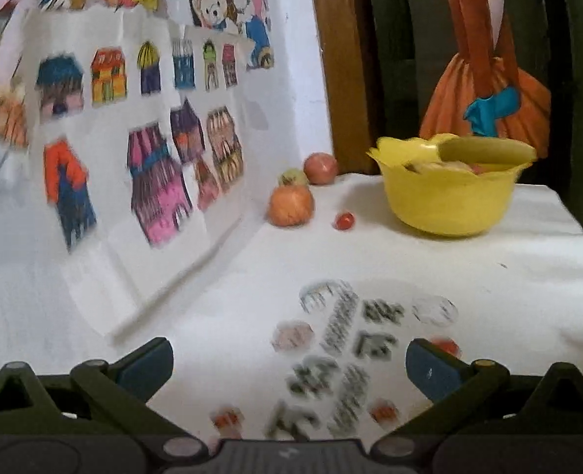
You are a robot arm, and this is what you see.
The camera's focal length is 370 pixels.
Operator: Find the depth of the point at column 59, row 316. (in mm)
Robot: 226 millimeters
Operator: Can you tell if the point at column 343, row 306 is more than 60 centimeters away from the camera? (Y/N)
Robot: N
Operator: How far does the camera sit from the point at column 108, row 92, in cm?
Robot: 26 centimeters
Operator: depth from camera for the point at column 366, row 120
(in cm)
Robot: 69 centimeters
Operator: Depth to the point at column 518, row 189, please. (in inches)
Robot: 23 inches
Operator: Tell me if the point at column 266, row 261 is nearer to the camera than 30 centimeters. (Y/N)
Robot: N
